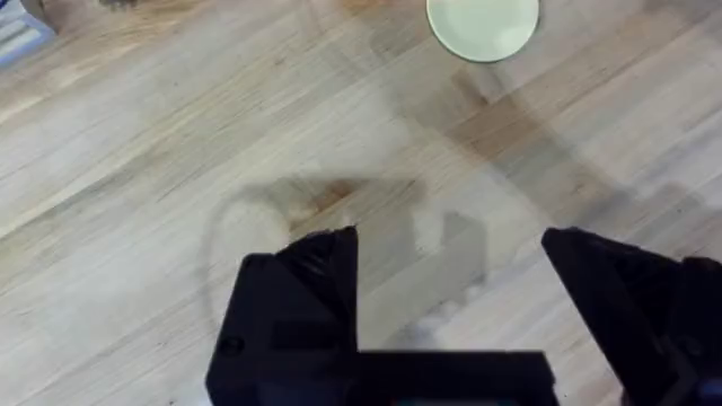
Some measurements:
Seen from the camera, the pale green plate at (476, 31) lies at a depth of forty-two centimetres.
